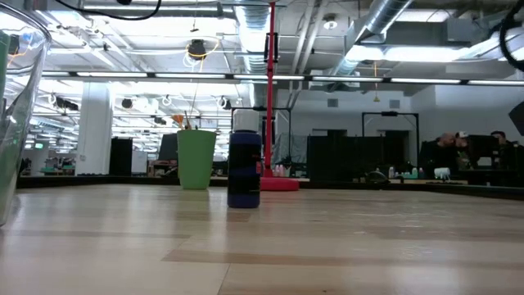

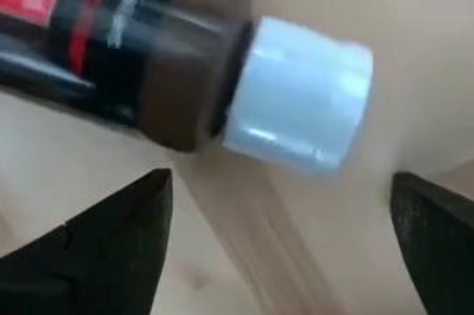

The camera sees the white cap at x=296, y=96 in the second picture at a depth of 0.083 metres.
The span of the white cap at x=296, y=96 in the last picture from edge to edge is 0.023 metres.
